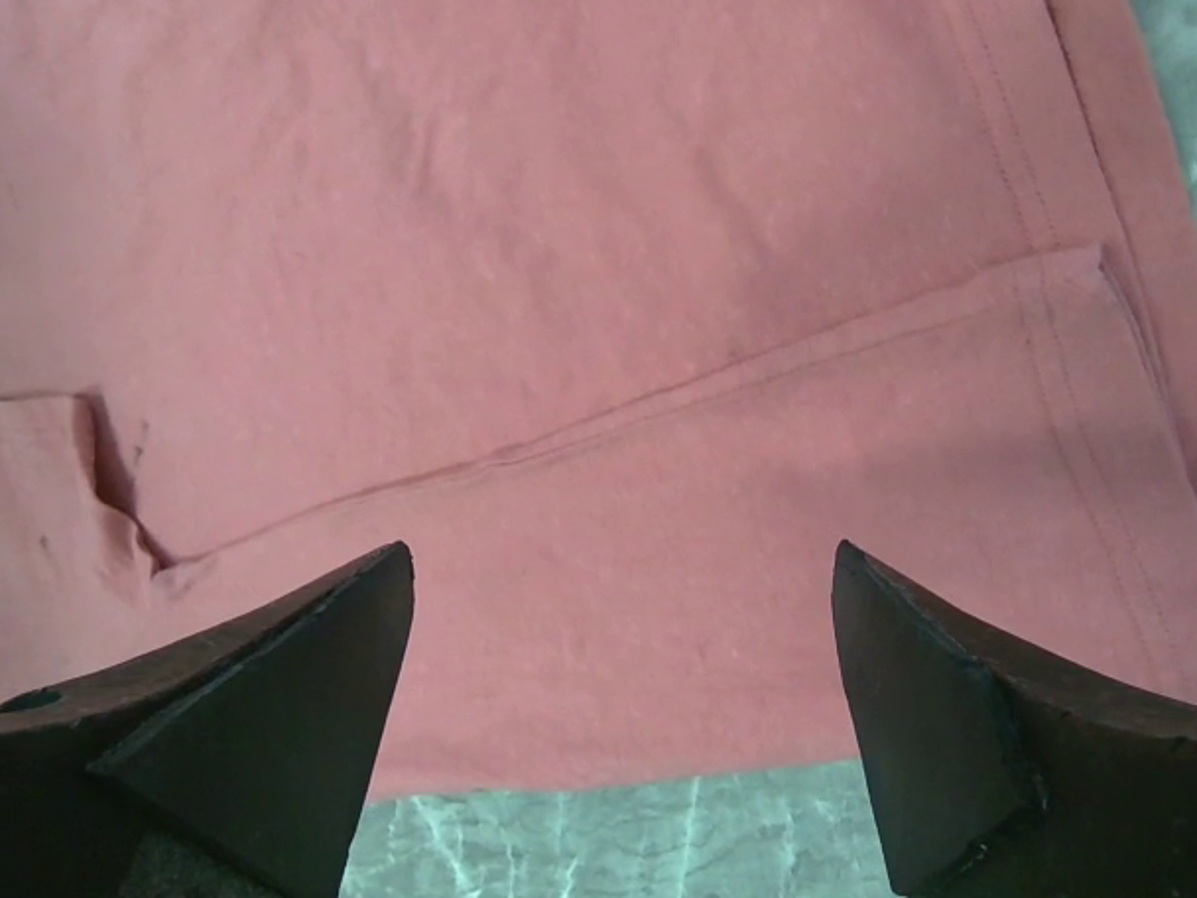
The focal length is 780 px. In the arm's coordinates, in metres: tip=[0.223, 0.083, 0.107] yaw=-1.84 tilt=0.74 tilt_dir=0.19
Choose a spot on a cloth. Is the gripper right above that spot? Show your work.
Cloth: at (619, 306)
Going straight down, the gripper lands at: (753, 460)
Offset right in the picture: about -0.044 m
Offset up in the picture: about 0.046 m
Picture right, in the arm's axes = (cos(yaw), sin(yaw)) = (cos(-1.84), sin(-1.84)) = (-0.266, -0.964)
Picture up, in the arm's axes = (-sin(yaw), cos(yaw)) = (0.964, -0.266)
Move = offset right * picture right + offset up * picture up = -0.044 * (-0.266, -0.964) + 0.046 * (0.964, -0.266) = (0.056, 0.030) m
Target = tip + move = (0.223, 0.083) + (0.056, 0.030) = (0.279, 0.113) m
Length of the move = sqrt(0.056^2 + 0.030^2) = 0.064 m
Lined up (within 0.02 m)? 0.064 >= 0.02, so no
